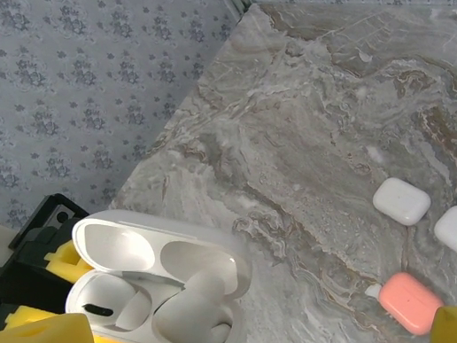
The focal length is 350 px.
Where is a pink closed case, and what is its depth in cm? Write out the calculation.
Location: (409, 304)
Opposite edges: (396, 319), (425, 286)
Size in pixels = √((425 - 396)² + (319 - 286)²) = 44 px
Real size ≈ 4.4 cm
Distance from the camera = focal length × real size / size in pixels = 350 × 4.4 / 44 = 35.0 cm
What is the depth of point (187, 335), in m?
0.107
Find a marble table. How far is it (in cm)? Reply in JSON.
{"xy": [328, 115], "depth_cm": 51.9}
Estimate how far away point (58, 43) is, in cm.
58.4
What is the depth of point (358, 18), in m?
0.578
